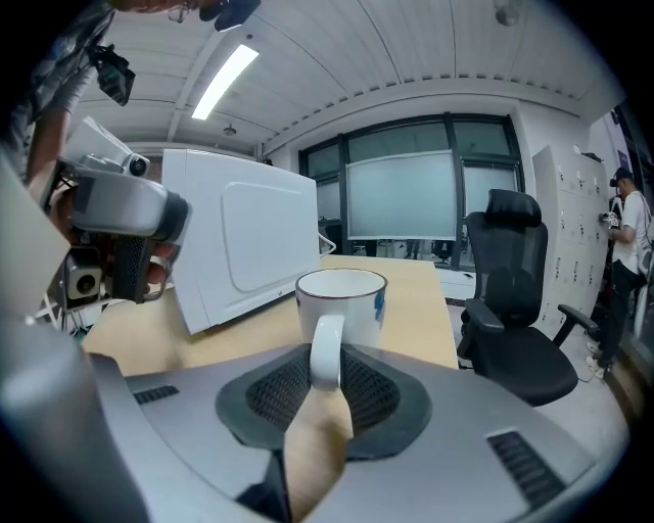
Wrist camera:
**Question:** I wonder if the spot at pixel (454, 271) is further away from the camera than the spot at pixel (409, 204). Yes or no?
**Answer:** no

**Question:** Estimate the distance from the camera to the spot at pixel (406, 220). (Unit: feet) Digits only.
**Answer:** 6.9

**Question:** The spot at pixel (365, 242) closer than 10 ft to the lens? Yes or no?
**Answer:** yes

**Question:** For the log: distance between the spot at pixel (401, 164) and the spot at pixel (409, 204)? (Unit: feet) Digits only.
**Answer:** 2.1

**Question:** What's the camera depth reading for the spot at pixel (401, 164)? (Unit: feet) Digits only.
**Answer:** 6.3

**Question:** How long would a straight line from the spot at pixel (204, 273) to the spot at pixel (365, 242) be? (Unit: feet) Digits only.
**Answer:** 8.4

**Question:** Could you work out the distance between the spot at pixel (455, 191) and the spot at pixel (454, 271)? (Unit: feet) Digits only.
**Answer:** 3.6

**Question:** Identify the one closer to the camera: the spot at pixel (204, 273) or the spot at pixel (455, 191).
**Answer:** spot at pixel (204, 273)

